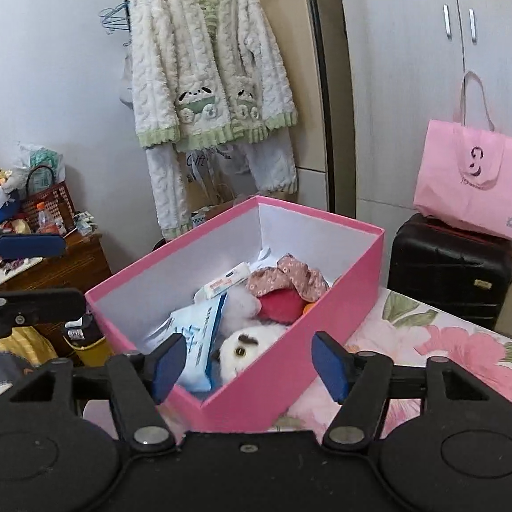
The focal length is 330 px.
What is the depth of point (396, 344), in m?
0.354
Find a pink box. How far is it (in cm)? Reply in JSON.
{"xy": [336, 306], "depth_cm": 30.7}
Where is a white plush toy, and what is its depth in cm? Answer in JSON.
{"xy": [250, 343], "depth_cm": 29.6}
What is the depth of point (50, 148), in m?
1.180
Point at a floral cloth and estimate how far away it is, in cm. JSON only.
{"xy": [284, 279], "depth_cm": 38.6}
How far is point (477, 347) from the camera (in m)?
0.322
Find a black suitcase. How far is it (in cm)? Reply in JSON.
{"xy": [451, 266], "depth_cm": 72.1}
